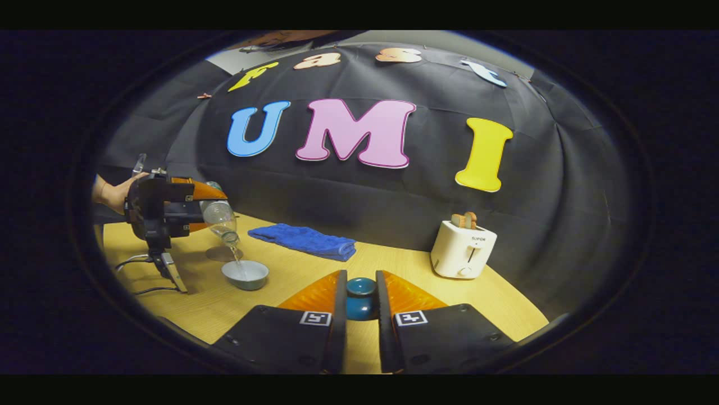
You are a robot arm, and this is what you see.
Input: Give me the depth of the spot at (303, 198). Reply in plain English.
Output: The photo places the spot at (303, 198) at a depth of 23.3 inches.
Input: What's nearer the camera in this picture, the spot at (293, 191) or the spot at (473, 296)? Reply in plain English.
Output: Of the spot at (293, 191) and the spot at (473, 296), nearest the camera position is the spot at (473, 296).
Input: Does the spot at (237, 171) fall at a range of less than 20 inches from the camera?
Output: no
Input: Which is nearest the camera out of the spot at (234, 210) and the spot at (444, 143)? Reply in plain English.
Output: For the spot at (234, 210) versus the spot at (444, 143), closer to the camera is the spot at (444, 143).
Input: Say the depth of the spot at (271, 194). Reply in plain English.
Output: Along the camera's viewing axis, the spot at (271, 194) is 24.3 inches out.
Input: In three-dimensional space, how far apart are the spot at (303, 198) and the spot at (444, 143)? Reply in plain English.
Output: The actual distance between the spot at (303, 198) and the spot at (444, 143) is close to 21.0 inches.
